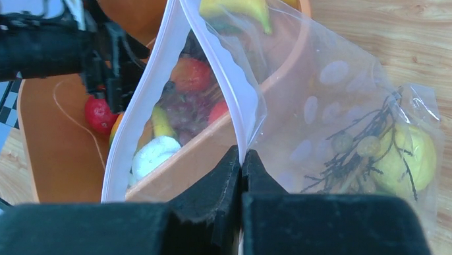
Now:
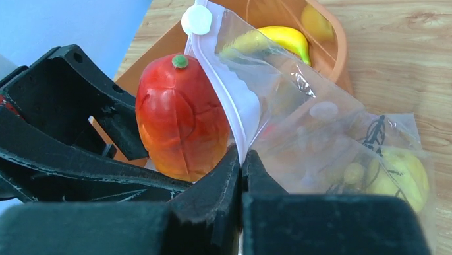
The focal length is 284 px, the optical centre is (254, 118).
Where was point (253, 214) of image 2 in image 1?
on the gripper
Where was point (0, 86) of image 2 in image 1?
out of view
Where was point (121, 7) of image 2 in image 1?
out of view
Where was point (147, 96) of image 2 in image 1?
moved
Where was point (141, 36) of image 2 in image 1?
out of view
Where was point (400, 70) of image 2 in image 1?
[363, 41]
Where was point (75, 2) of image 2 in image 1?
out of view
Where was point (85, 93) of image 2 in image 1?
moved
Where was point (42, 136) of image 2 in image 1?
out of view
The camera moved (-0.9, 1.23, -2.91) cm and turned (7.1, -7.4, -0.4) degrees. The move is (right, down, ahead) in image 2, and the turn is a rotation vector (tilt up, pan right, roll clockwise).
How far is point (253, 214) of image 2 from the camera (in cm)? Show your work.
In image 1: it moves with the camera, so can't triangulate
Depth ≈ 3.3 cm
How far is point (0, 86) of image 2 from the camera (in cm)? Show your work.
In image 1: out of view, so can't triangulate
Depth ≈ 15.6 cm
